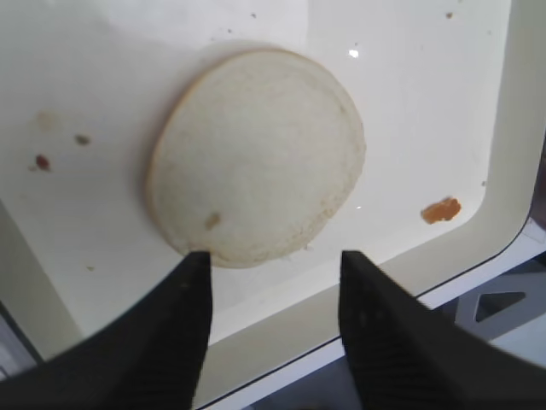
- the small orange crumb located at (441,211) lateral side: right
- fingertip plane to the small orange crumb located at (441,211): 12 centimetres
